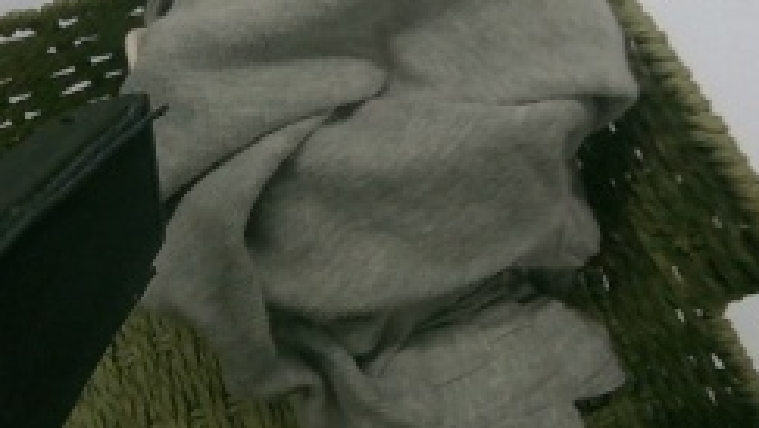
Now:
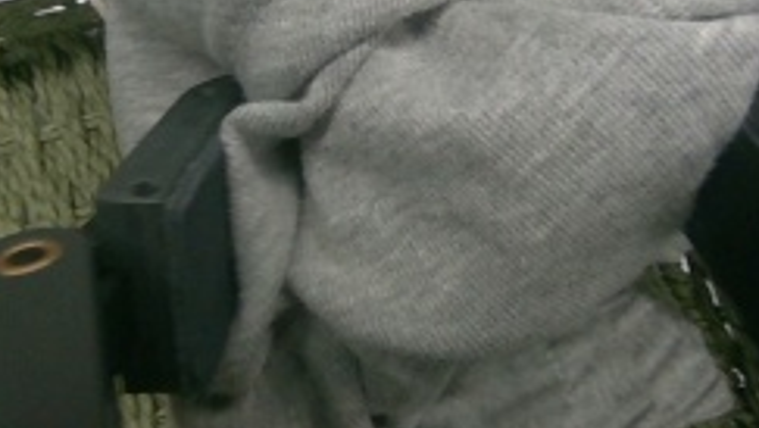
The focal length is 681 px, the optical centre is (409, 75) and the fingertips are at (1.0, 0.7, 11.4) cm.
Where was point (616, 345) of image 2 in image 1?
[532, 330]
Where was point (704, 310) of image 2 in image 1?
[620, 317]
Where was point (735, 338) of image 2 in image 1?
[643, 335]
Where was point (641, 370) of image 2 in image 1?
[550, 348]
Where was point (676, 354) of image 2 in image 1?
[579, 340]
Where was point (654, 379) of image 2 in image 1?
[560, 355]
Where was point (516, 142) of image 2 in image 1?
[413, 179]
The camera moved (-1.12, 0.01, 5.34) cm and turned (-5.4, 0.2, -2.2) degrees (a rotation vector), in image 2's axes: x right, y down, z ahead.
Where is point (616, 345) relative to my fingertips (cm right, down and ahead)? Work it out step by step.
Match in image 1: (532, 330)
Lens distortion: small
Without the rotation = (532, 330) rotated by (5.4, -0.2, 2.2) degrees = (518, 263)
Disparity in x = 518 - 616 = -98 px
Pixels from centre = 518 - 409 = 109 px
Depth = (focal length * move right - pixels from centre * move ahead) / disparity = (681 * (-1.12) - 109 * 5.34) / (-98) = (-762.72 - 582.06) / (-98) = -1344.78 / (-98) = 13.7 cm
Right of the camera = (x - centre x) * depth / focal length = (616 - 409) * 13.7 / 681 = 4.2 cm
Down from the camera = (y - centre y) * depth / focal length = (345 - 75) * 13.7 / 681 = 5.4 cm
Offset = (right, down, depth) - fingertips = (4.2, 5.4, 13.7) - (1.0, 0.7, 11.4) = (3.2, 4.7, 2.3) cm
Would closing now pinch that exact spot? no
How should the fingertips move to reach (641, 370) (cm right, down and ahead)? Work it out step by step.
Match in image 1: (550, 348)
Lens distortion: small
Without the rotation = (550, 348) rotated by (5.4, -0.2, 2.2) degrees = (534, 281)
Disparity in x = 534 - 641 = -107 px
Pixels from centre = 534 - 409 = 125 px
Depth = (focal length * move right - pixels from centre * move ahead) / disparity = (681 * (-1.12) - 125 * 5.34) / (-107) = (-762.72 - 667.5) / (-107) = -1430.22 / (-107) = 13.4 cm
Right of the camera = (x - centre x) * depth / focal length = (641 - 409) * 13.4 / 681 = 4.6 cm
Down from the camera = (y - centre y) * depth / focal length = (370 - 75) * 13.4 / 681 = 5.8 cm
Offset = (right, down, depth) - fingertips = (4.6, 5.8, 13.4) - (1.0, 0.7, 11.4) = (3.6, 5.1, 2.0) cm
Would closing now pinch that exact spot? no
